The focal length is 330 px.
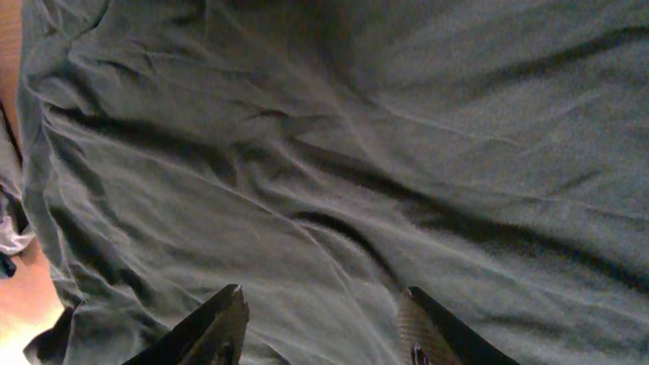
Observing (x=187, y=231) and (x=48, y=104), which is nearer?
(x=187, y=231)

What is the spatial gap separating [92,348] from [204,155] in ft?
0.877

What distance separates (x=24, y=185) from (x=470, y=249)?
0.485 m

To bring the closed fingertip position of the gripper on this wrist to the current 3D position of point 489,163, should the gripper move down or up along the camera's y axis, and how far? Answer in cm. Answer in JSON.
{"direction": "up", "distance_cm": 4.4}

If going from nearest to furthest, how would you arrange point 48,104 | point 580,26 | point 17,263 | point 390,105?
1. point 580,26
2. point 390,105
3. point 48,104
4. point 17,263

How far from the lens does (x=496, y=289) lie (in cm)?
18.3

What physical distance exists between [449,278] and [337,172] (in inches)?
3.64

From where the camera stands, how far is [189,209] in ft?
0.924

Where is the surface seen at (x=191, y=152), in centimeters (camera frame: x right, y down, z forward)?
(-10.6, -2.3, 26.7)

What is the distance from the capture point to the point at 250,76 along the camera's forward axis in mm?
226

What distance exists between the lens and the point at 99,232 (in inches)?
13.79

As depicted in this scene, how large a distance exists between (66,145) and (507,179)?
16.10 inches

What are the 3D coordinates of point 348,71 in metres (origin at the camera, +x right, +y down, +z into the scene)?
(0.016, -0.065, 0.196)

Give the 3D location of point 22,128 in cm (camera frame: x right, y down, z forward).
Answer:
(-34.1, -6.1, 37.2)

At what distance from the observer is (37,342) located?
0.376 metres

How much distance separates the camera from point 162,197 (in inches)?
11.58

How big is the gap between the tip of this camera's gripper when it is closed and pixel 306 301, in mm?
160

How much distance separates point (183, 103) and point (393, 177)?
6.96 inches

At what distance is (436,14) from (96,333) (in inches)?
17.00

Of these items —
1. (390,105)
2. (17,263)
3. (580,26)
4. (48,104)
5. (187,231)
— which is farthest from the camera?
(17,263)

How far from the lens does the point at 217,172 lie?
0.258 meters

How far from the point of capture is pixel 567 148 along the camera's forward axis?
0.156m

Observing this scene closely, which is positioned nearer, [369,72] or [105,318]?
[369,72]

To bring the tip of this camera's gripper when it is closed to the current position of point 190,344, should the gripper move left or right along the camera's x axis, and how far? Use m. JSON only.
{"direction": "left", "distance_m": 0.024}

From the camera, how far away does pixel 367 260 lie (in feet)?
0.704

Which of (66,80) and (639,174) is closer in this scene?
(639,174)

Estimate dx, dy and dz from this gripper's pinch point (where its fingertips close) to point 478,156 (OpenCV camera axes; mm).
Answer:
(83, -48, 79)
